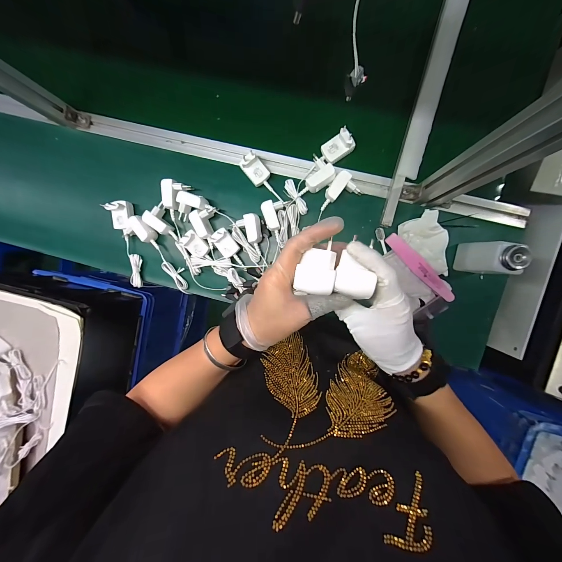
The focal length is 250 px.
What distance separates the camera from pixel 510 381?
626mm

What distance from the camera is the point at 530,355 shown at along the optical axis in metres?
0.506

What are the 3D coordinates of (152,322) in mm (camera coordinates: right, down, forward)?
(-531, 171, 1015)

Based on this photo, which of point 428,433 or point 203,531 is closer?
point 203,531

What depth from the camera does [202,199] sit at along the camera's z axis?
1.692 ft

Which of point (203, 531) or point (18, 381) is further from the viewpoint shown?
point (18, 381)

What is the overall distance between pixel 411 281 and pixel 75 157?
0.855 meters

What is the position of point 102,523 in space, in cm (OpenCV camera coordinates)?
(-10.8, 14.6, 14.8)

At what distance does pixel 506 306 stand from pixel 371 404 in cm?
56.1

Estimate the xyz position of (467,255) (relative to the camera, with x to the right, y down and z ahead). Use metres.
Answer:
(0.355, -0.049, 0.466)

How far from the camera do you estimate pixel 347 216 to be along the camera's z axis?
519mm

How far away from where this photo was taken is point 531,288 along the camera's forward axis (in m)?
0.534

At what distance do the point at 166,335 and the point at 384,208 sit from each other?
3.188 feet

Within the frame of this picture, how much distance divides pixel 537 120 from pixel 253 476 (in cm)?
39.8

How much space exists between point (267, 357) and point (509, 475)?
0.299 metres

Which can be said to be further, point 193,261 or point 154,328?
point 154,328

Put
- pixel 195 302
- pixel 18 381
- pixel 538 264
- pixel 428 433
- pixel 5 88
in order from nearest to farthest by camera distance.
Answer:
pixel 428 433, pixel 5 88, pixel 538 264, pixel 18 381, pixel 195 302

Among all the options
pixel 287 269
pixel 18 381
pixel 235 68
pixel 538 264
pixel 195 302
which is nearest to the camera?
pixel 287 269

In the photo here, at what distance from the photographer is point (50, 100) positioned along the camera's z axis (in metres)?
0.509

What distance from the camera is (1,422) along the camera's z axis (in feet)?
1.884

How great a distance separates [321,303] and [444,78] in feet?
1.710

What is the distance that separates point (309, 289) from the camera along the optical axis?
232mm

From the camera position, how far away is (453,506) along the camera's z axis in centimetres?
26.8
